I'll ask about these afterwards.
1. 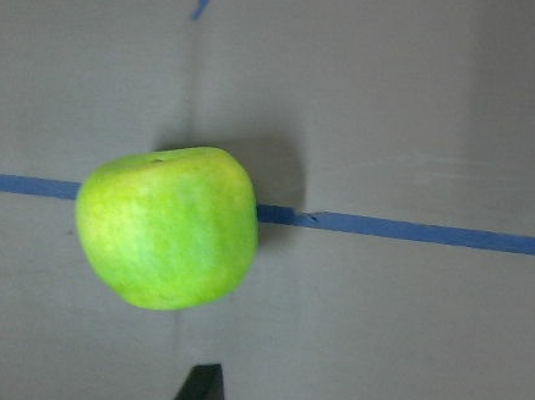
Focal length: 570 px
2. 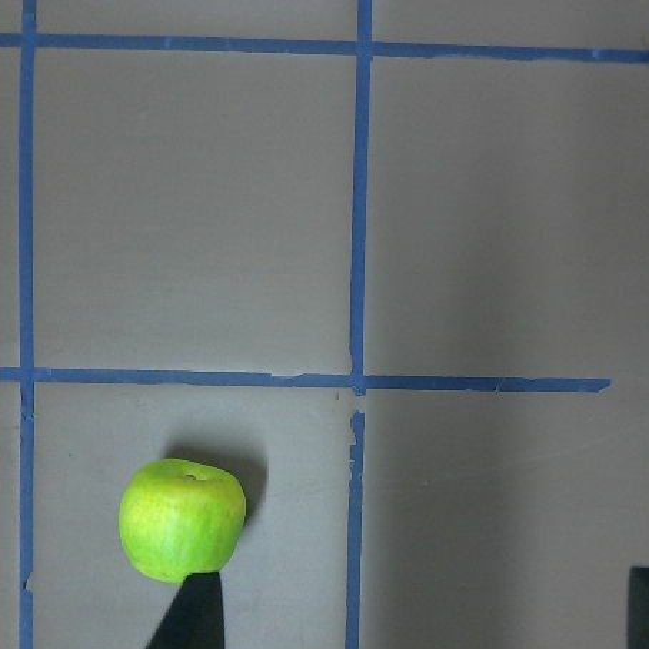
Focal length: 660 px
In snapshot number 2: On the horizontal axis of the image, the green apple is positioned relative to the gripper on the left.
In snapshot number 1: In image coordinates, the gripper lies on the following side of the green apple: right.
